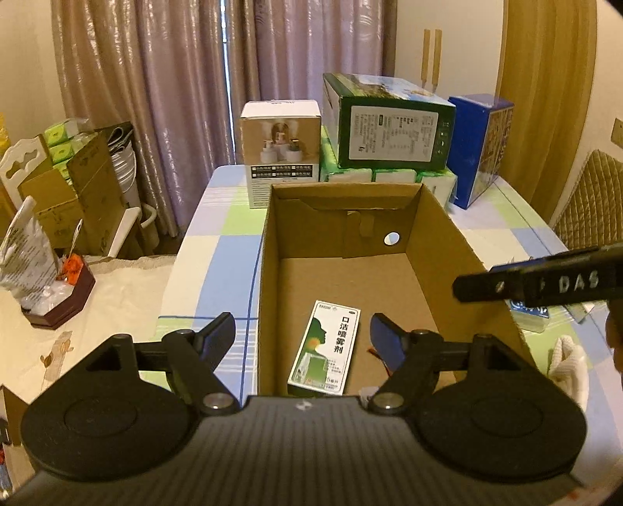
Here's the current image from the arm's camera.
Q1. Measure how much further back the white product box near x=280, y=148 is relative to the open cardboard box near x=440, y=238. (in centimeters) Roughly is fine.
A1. 14 cm.

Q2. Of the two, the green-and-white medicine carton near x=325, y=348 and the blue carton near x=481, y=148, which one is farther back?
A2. The blue carton.

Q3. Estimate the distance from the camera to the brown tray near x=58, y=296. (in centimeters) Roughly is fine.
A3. 63 cm.

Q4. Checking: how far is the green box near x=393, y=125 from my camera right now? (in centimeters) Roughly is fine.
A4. 42 cm.

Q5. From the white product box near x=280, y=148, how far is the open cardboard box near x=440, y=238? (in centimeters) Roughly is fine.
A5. 30 cm.

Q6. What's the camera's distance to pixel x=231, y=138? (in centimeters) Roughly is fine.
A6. 141 cm.

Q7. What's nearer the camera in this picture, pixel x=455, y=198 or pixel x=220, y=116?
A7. Pixel x=455, y=198.

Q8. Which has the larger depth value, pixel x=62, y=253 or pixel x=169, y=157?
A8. Pixel x=169, y=157.

